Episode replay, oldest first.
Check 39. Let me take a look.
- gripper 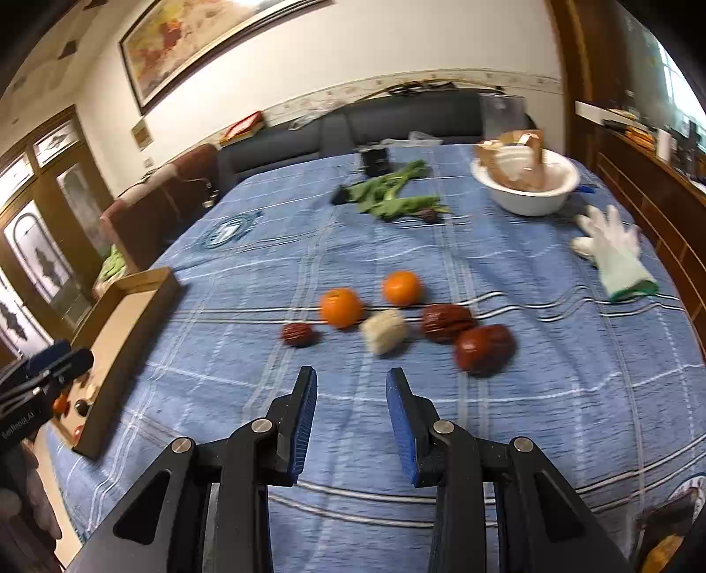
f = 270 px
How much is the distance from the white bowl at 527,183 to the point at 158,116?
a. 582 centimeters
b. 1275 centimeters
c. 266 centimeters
c.
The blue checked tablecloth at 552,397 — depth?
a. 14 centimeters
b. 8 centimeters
a.
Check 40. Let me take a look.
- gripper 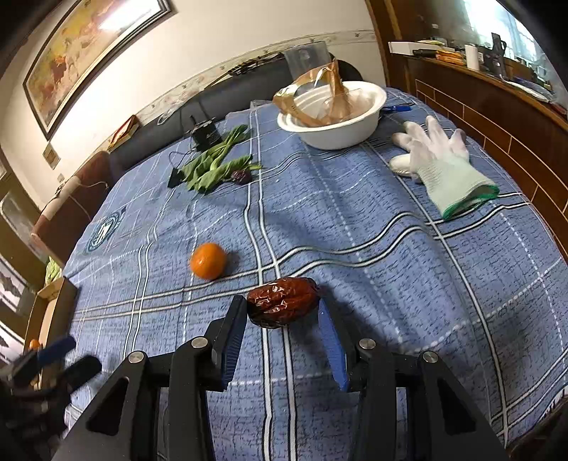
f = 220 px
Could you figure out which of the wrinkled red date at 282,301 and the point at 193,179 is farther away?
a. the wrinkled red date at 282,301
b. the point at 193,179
b.
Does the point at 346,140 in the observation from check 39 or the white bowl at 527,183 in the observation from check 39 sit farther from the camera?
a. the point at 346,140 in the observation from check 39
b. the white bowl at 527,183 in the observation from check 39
a.
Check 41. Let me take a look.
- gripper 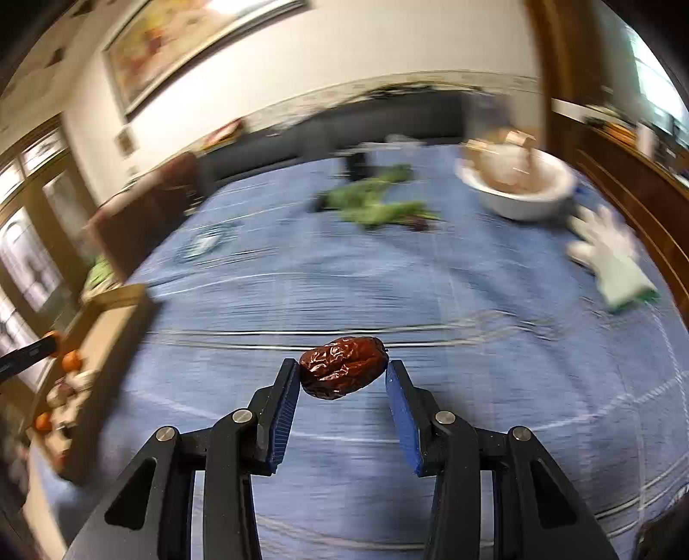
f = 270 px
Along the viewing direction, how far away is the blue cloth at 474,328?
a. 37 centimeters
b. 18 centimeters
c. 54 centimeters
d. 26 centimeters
b.
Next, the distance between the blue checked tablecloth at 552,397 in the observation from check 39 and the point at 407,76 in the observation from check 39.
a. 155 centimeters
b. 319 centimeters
a.
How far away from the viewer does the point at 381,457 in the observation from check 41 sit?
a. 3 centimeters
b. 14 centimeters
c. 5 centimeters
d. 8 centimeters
b.
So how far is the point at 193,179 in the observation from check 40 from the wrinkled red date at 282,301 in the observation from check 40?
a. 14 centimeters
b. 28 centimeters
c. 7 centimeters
b.
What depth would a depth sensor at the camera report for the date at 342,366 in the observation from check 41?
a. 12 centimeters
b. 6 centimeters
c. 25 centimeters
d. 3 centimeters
a.
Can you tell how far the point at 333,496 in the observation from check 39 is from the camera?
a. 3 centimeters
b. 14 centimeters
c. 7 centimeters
b.
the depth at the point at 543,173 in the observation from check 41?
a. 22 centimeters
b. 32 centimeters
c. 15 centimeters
a.
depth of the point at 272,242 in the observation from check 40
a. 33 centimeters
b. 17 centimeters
b.
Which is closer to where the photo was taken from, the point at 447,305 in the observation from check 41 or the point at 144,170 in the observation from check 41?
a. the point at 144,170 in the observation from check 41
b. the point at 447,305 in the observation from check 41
b.
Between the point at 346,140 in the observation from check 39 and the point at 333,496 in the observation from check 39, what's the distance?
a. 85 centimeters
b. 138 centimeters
b.
